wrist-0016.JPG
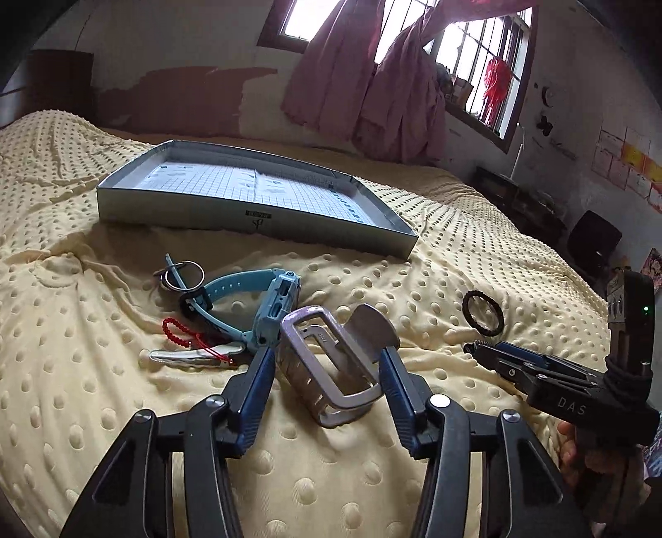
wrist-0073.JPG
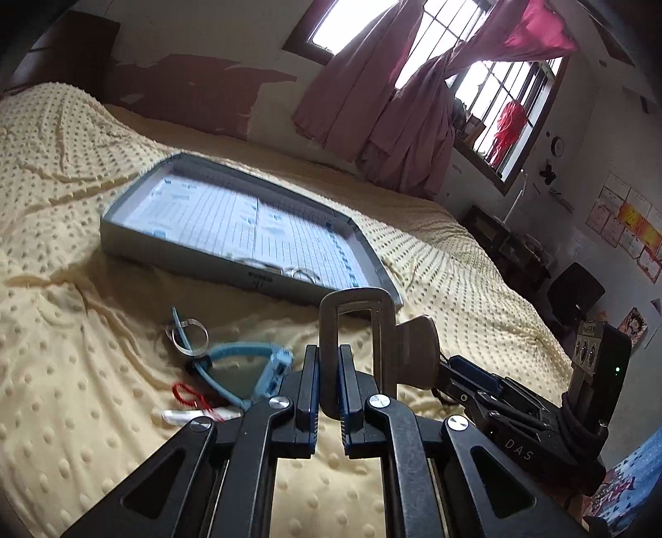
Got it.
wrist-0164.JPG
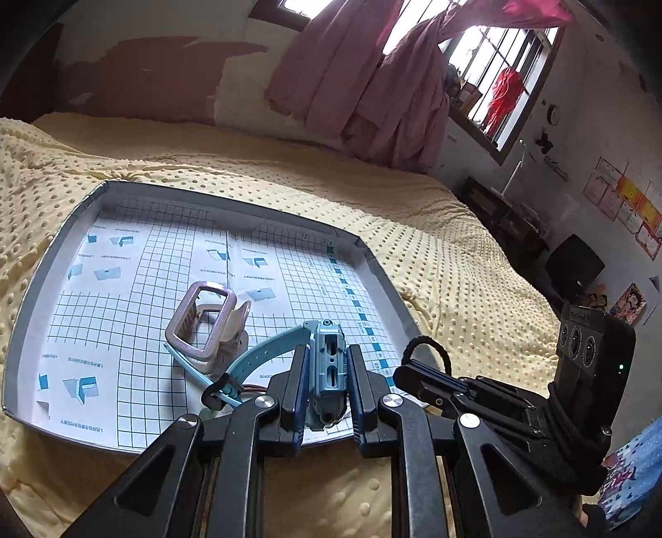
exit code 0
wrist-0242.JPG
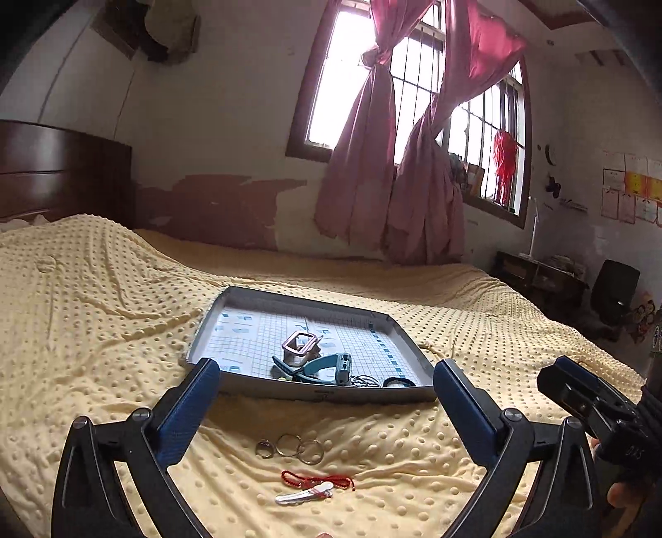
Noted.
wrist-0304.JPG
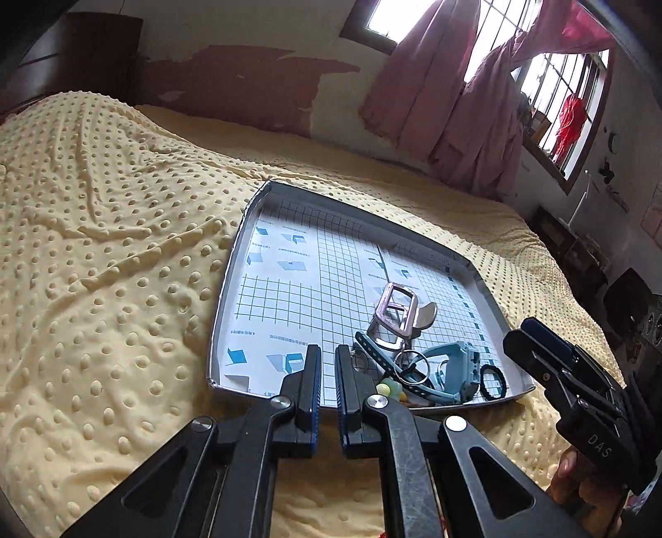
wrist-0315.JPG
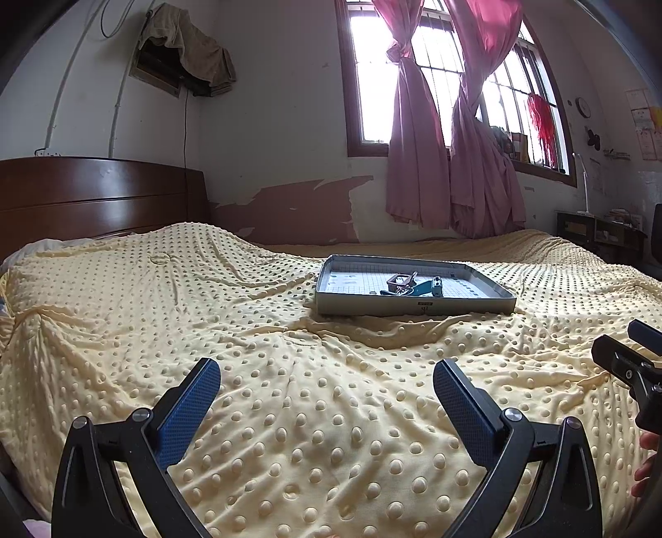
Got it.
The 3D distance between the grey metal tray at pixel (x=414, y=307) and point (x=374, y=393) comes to 19.3 cm.
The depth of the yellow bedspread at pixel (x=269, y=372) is 24.4 cm.
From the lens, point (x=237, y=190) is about 136.3 cm away.
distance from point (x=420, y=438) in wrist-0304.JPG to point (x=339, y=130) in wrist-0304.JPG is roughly 111.4 cm
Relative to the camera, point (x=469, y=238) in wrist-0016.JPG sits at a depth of 43.6 cm.
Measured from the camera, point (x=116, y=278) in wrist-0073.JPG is 16.9 cm away.
